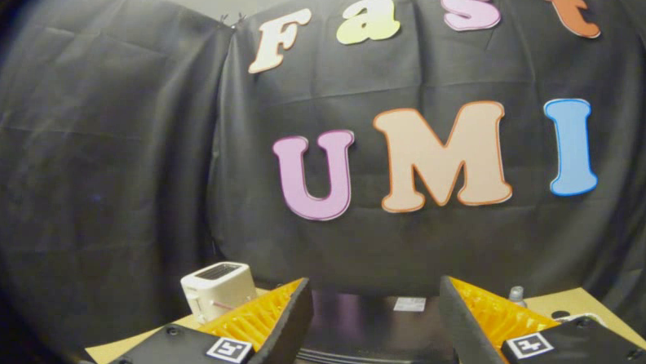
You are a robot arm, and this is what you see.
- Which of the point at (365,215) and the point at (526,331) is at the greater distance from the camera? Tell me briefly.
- The point at (365,215), it's more distant.
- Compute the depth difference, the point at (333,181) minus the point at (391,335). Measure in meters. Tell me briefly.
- Approximately 0.506 metres.
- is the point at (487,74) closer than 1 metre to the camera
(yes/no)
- Yes
